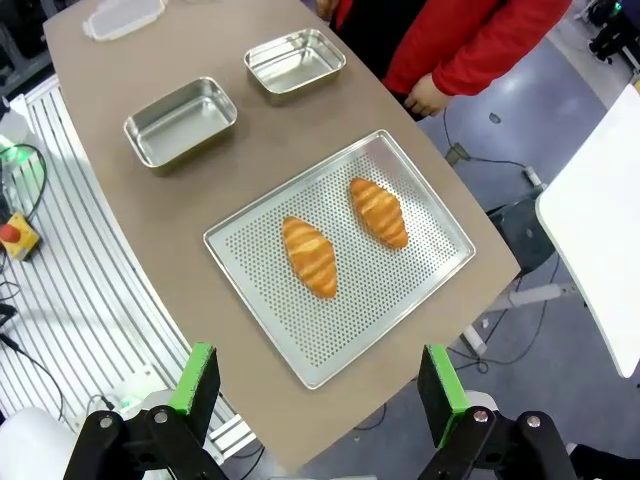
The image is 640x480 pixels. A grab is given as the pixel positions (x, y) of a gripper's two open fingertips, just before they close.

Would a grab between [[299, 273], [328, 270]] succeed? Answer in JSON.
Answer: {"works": false, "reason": "too_narrow"}

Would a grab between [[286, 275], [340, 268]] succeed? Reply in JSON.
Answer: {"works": true}

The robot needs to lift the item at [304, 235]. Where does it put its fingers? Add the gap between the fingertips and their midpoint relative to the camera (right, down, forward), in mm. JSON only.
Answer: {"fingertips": [[282, 261], [336, 252]], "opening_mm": 90, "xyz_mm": [-17, 17, 583]}

